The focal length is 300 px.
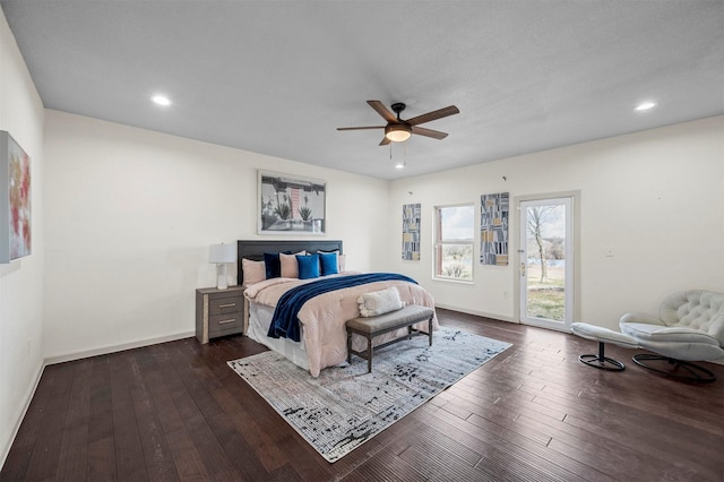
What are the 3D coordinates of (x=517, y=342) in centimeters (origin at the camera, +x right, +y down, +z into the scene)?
(204, 133, 394)

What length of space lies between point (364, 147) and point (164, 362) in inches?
144

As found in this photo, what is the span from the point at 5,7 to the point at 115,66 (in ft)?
2.03

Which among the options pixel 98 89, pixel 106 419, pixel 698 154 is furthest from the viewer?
pixel 698 154

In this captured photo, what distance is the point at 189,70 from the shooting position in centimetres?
243

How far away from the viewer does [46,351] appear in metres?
3.15

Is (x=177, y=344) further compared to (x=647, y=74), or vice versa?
(x=177, y=344)

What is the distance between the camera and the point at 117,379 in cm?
285

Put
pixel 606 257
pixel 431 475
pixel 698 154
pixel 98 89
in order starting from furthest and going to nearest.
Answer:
pixel 606 257 > pixel 698 154 > pixel 98 89 > pixel 431 475

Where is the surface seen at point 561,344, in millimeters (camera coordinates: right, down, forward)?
(2563, 1329, 3854)

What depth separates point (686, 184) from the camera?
348 centimetres

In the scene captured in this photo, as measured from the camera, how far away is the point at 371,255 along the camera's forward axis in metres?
6.55

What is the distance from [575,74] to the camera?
8.01ft

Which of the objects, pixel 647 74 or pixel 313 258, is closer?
pixel 647 74

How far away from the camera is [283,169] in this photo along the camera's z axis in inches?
199

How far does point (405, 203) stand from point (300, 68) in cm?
445

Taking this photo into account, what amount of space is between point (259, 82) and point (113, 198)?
2.39m

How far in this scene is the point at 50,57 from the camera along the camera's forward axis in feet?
7.43

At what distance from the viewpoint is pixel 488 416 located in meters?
2.29

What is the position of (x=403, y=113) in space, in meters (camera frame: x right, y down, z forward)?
(0.44, -1.35, 3.19)

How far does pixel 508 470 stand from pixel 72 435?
2858 millimetres

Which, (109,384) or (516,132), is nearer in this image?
(109,384)

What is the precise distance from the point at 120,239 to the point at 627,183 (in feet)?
20.8
